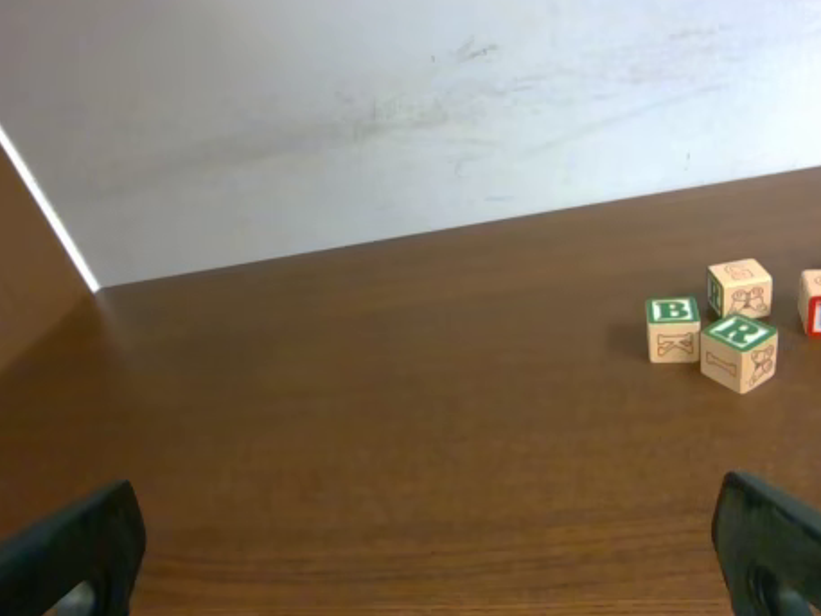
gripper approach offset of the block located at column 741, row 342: 21.5 centimeters
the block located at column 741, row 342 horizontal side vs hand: right
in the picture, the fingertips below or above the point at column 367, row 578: above
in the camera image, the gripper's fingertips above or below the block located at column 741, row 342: below
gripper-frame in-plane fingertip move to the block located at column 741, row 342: 17.4 centimeters right, then 9.3 centimeters down
